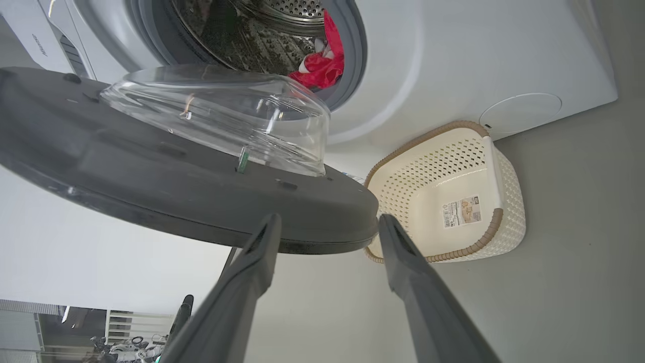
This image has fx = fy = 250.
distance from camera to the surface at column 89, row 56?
36.6 centimetres.
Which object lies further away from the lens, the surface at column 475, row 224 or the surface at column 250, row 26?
The surface at column 250, row 26.
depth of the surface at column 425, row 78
34.3 centimetres.
